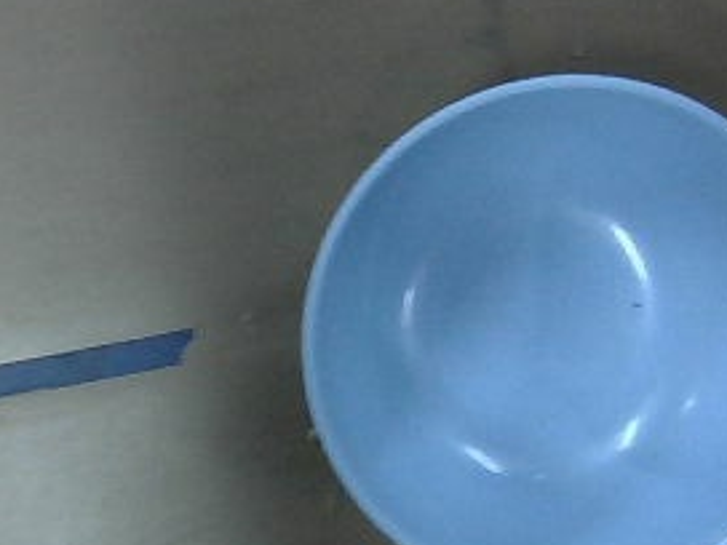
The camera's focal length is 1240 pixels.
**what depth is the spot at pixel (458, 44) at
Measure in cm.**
36.6 cm

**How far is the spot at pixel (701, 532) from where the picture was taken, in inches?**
13.1 in

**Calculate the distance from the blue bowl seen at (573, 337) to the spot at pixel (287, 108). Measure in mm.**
108 mm

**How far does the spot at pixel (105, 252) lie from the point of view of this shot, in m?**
0.365 m

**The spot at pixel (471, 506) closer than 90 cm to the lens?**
yes

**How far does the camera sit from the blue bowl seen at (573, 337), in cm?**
36.7 cm

